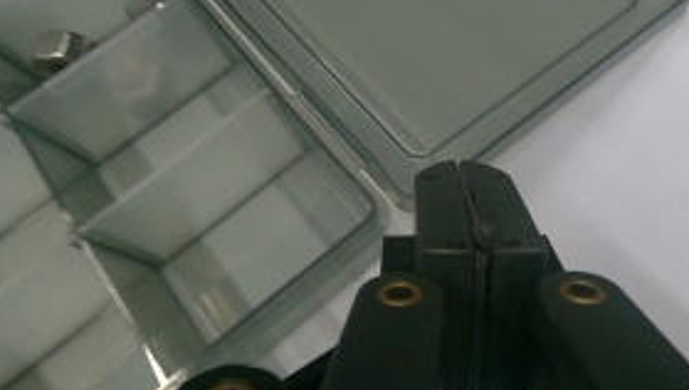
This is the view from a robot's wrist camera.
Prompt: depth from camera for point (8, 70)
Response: Approximately 0.201 m

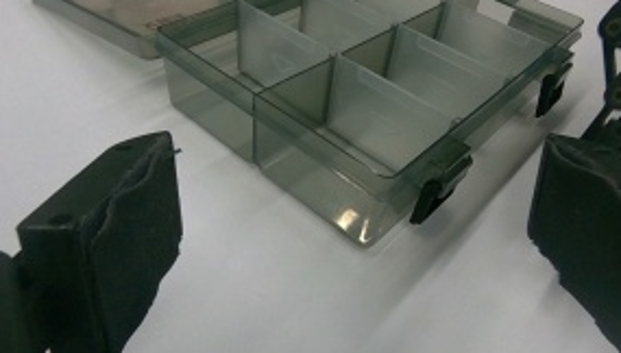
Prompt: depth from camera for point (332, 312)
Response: Approximately 0.167 m

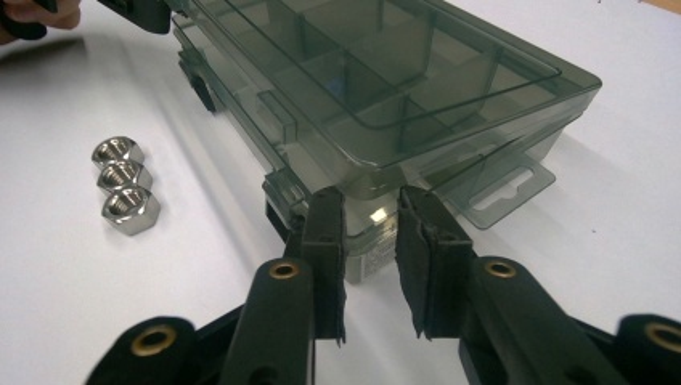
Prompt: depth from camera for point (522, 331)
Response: Approximately 0.053 m

